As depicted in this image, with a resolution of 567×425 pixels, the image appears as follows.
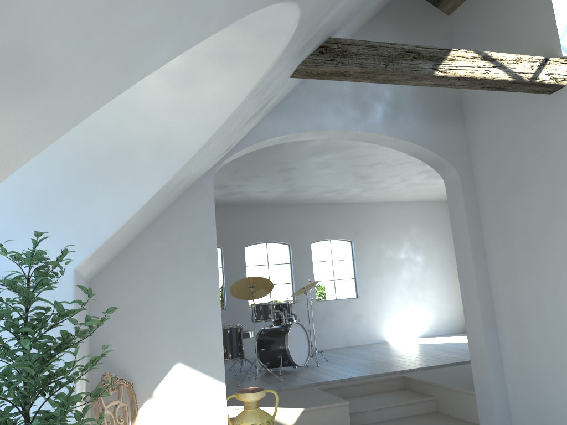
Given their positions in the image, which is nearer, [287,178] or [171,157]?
[171,157]

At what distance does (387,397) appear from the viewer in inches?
227

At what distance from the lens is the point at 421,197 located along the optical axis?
34.8 feet

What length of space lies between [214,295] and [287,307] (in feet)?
11.8

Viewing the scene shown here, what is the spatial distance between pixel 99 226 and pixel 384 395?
440cm

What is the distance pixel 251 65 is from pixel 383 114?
2758mm

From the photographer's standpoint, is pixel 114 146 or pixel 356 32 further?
pixel 356 32

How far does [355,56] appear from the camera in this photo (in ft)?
11.4

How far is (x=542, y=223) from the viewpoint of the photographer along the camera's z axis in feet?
14.1

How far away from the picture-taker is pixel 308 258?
391 inches

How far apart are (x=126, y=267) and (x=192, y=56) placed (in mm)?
2141

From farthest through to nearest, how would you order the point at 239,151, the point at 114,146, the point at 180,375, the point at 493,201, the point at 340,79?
the point at 493,201 → the point at 239,151 → the point at 180,375 → the point at 340,79 → the point at 114,146

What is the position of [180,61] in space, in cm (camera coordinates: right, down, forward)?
(-49, -73, 236)

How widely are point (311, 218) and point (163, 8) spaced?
363 inches

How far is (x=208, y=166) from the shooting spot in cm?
398

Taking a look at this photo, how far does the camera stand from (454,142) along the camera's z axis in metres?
5.15

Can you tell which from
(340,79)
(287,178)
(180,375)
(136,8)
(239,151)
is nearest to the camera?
(136,8)

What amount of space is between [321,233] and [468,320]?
5.26 metres

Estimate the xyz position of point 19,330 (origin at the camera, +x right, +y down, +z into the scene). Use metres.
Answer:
(-1.09, 0.49, 2.03)

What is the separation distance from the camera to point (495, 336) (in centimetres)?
485

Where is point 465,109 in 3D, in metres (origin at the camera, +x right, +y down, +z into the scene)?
(1.94, -1.10, 5.24)

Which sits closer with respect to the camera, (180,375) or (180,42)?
(180,42)

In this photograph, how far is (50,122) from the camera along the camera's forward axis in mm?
940
